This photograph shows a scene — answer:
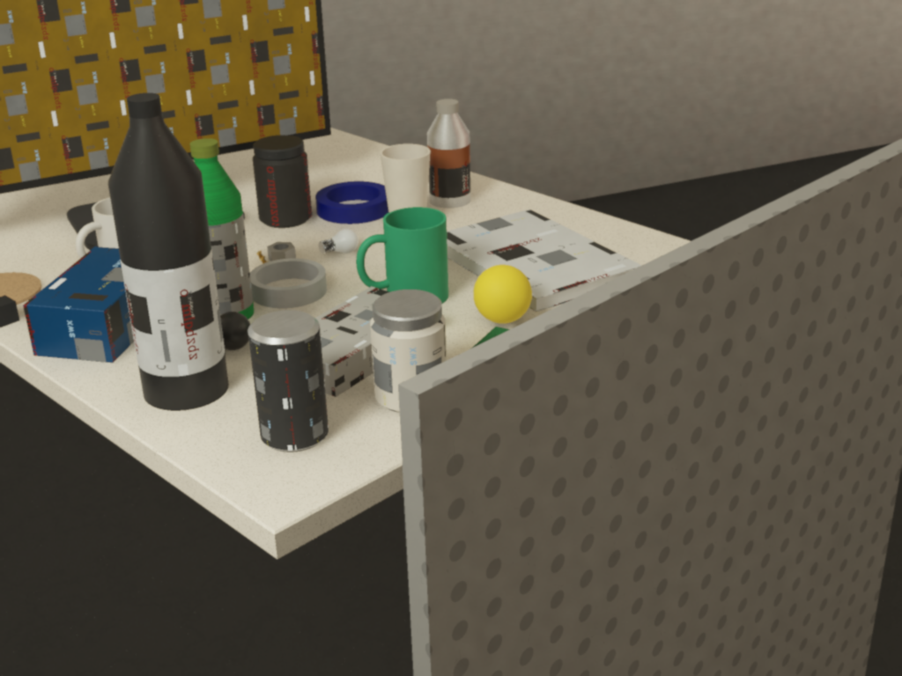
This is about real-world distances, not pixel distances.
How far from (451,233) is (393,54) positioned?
237.2cm

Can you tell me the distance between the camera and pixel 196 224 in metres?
1.146

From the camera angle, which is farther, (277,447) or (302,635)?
(302,635)

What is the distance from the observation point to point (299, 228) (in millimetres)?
1641

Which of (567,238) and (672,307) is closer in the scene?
(672,307)

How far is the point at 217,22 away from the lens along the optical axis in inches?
63.47

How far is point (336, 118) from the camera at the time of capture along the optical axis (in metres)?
3.819

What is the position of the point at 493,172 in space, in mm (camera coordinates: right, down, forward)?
(147, -569, 4121)

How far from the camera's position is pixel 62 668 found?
223.2cm

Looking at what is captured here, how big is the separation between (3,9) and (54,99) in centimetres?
12.6

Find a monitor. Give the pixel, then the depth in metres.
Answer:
(162, 50), 1.593 metres

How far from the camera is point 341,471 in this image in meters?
1.109

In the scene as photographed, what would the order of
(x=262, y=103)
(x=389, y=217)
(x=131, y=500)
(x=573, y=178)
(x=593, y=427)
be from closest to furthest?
(x=593, y=427), (x=389, y=217), (x=262, y=103), (x=131, y=500), (x=573, y=178)

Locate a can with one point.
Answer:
[289,380]

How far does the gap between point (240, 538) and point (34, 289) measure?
1.202 meters

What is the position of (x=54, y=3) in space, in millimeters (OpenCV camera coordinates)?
(-498, -420, 1507)

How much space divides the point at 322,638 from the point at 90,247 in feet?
3.318

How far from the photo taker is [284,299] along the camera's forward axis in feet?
4.639

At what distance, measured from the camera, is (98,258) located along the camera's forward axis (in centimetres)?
140.6
